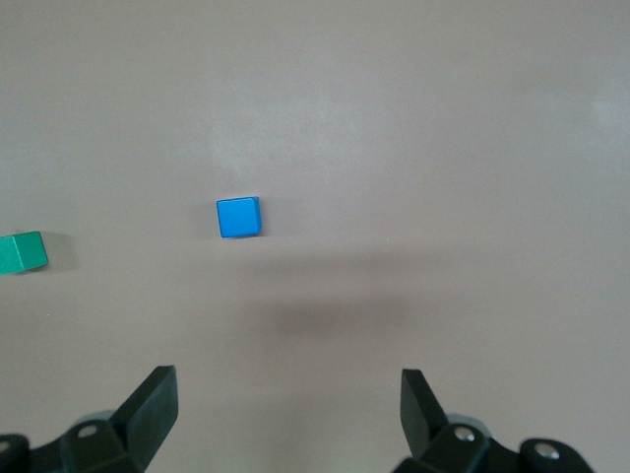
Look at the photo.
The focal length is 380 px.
In a mirrored copy of this image, which would be further right, the green cube seen at [22, 252] or the blue block seen at [239, 217]?
The green cube
If I drag the green cube seen at [22, 252] straight toward the blue block seen at [239, 217], which way does it move in the image, right or left?
Right
